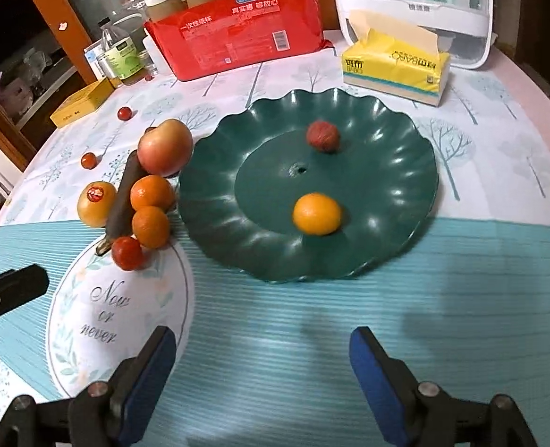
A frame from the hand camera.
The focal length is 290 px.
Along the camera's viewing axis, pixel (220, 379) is 7.2 in out.
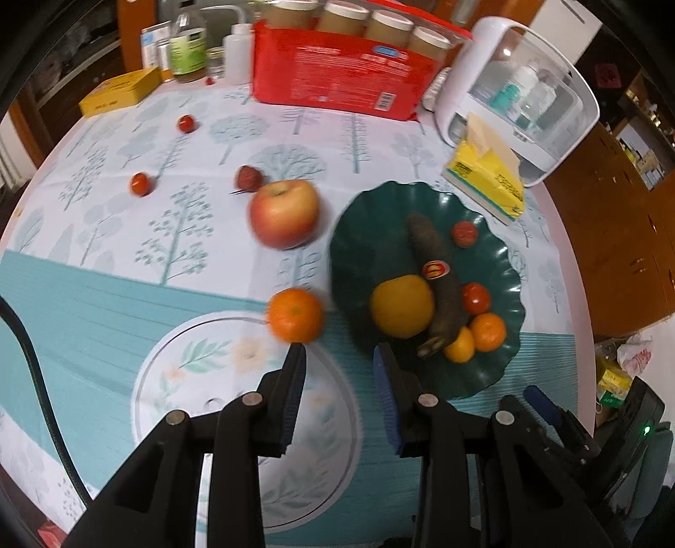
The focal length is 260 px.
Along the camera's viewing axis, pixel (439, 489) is 1.7 in out.
